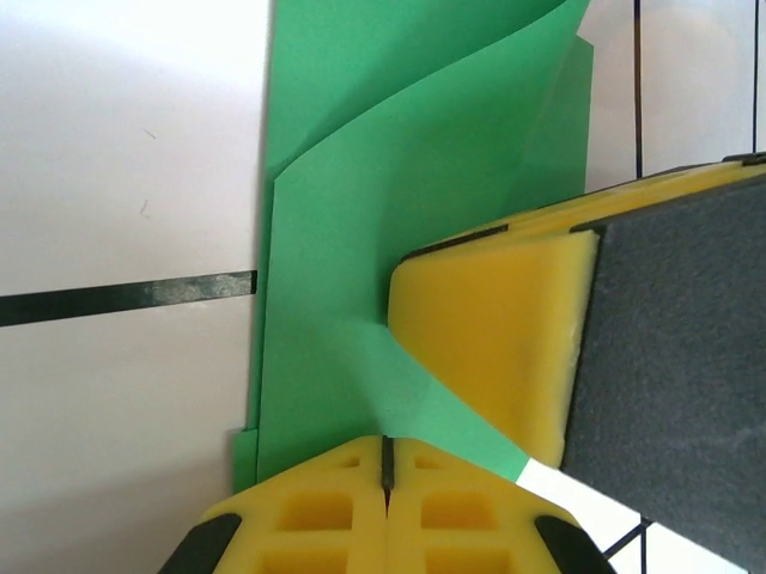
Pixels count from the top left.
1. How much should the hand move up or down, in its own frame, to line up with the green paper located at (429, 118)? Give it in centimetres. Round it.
6 up
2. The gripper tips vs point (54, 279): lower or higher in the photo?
lower
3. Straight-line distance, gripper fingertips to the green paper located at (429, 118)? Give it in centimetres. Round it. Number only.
7
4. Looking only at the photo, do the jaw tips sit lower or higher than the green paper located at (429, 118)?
lower
